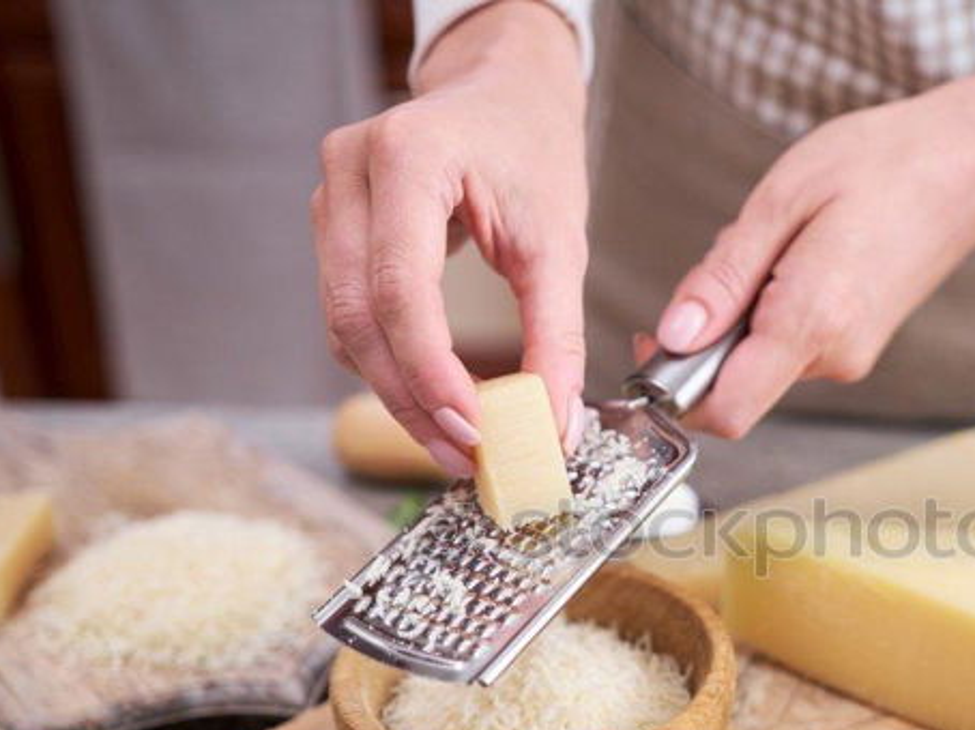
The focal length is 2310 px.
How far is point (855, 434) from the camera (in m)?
1.043
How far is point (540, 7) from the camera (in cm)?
84.1
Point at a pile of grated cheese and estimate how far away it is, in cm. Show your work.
Location: (544, 701)
Edge pixels: (389, 728), (681, 677)
Size in pixels = sqrt((681 - 389)**2 + (728 - 677)**2) = 296 px
Real size ~ 9.4 cm
Distance = focal length * real size / size in pixels = 2310 * 9.4 / 296 = 73.4 cm
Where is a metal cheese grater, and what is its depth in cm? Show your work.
Location: (529, 565)
Edge pixels: (370, 655), (744, 333)
Size in pixels = sqrt((744 - 370)**2 + (655 - 333)**2) = 494 px
Real size ~ 15.2 cm
Distance = focal length * real size / size in pixels = 2310 * 15.2 / 494 = 71.1 cm
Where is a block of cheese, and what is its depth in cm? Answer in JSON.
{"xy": [909, 492], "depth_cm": 88.3}
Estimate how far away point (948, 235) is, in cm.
83.7
